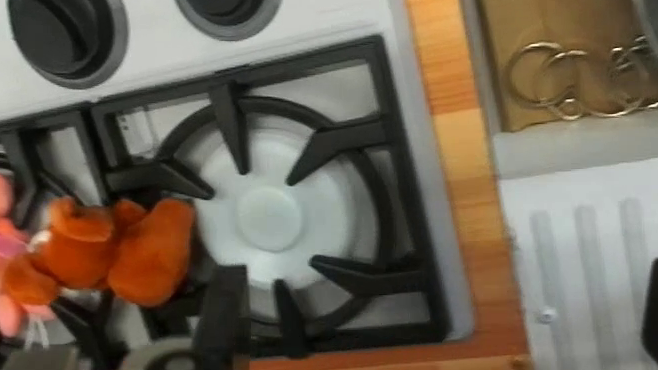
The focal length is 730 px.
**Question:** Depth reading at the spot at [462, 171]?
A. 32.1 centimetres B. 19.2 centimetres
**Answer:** A

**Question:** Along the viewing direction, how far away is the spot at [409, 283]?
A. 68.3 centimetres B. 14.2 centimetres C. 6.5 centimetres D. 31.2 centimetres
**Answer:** D

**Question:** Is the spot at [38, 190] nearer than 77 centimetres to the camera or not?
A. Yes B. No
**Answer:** A

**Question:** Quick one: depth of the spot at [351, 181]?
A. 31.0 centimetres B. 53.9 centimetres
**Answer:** A

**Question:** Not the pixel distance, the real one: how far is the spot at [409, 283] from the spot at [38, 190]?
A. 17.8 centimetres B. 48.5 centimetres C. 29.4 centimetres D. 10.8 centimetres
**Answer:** A

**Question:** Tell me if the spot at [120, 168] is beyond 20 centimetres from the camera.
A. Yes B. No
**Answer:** A

